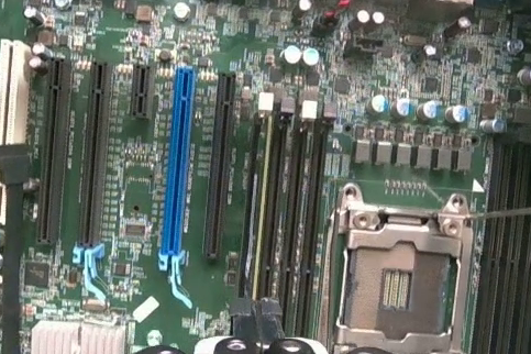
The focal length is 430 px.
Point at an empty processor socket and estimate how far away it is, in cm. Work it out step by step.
Pixel: (399, 285)
Edges: (343, 268), (468, 278)
Size in pixels = √((468 - 343)² + (278 - 268)²) = 125 px
Real size ≈ 6.6 cm
Distance from the camera = focal length · real size / size in pixels = 430 · 6.6 / 125 = 22.7 cm
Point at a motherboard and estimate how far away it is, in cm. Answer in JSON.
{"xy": [137, 185], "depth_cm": 21.7}
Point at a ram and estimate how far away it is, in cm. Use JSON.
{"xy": [260, 207], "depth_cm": 21.7}
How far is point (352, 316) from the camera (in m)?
0.219
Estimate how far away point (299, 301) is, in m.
0.218
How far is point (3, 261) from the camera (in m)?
0.204
